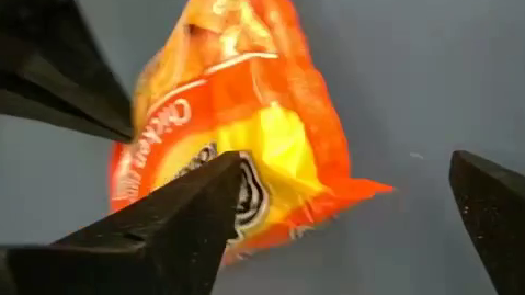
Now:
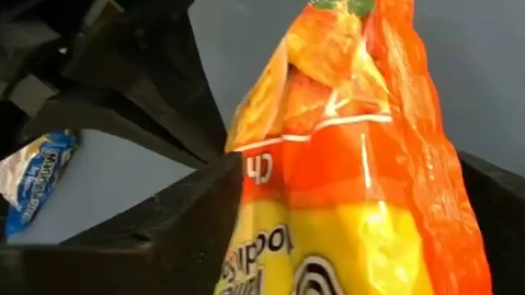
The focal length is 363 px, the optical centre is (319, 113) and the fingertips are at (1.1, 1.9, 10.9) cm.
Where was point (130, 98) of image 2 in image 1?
[27, 77]
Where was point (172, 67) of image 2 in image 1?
[66, 46]
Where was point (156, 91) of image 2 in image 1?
[54, 69]
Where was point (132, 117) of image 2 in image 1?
[35, 94]
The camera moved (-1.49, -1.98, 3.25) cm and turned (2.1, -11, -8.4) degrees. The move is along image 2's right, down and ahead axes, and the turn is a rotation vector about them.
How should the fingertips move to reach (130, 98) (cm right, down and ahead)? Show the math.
In image 1: (27, 77)
Lens distortion: small
With the camera's turn undone = (27, 77) rotated by (-2.1, 11, 8.4) degrees = (134, 61)
Disparity in y = 61 - 98 = -37 px
Pixels from centre = 61 - 113 = -52 px
Depth = (focal length * move down - pixels from centre * move ahead) / disparity = (363 * (-1.98) - (-52) * 3.25) / (-37) = (-718.74 - (-169)) / (-37) = -549.74 / (-37) = 14.9 cm
Right of the camera = (x - centre x) * depth / focal length = (130 - 319) * 14.9 / 363 = -7.8 cm
Down from the camera = (y - centre y) * depth / focal length = (98 - 113) * 14.9 / 363 = -0.6 cm
From the fingertips = (right, down, depth) - fingertips = (-7.8, -0.6, 14.9) - (1.1, 1.9, 10.9) = (-8.9, -2.5, 4.0) cm
Between the fingers? no
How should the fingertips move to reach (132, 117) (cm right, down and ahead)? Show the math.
In image 1: (35, 94)
Lens distortion: small
With the camera's turn undone = (35, 94) rotated by (-2.1, 11, 8.4) degrees = (138, 77)
Disparity in y = 77 - 117 = -40 px
Pixels from centre = 77 - 113 = -36 px
Depth = (focal length * move down - pixels from centre * move ahead) / disparity = (363 * (-1.98) - (-36) * 3.25) / (-40) = (-718.74 - (-117)) / (-40) = -601.74 / (-40) = 15.0 cm
Right of the camera = (x - centre x) * depth / focal length = (132 - 319) * 15.0 / 363 = -7.7 cm
Down from the camera = (y - centre y) * depth / focal length = (117 - 113) * 15.0 / 363 = 0.2 cm
From the fingertips = (right, down, depth) - fingertips = (-7.7, 0.2, 15.0) - (1.1, 1.9, 10.9) = (-8.8, -1.7, 4.1) cm
Between the fingers? no
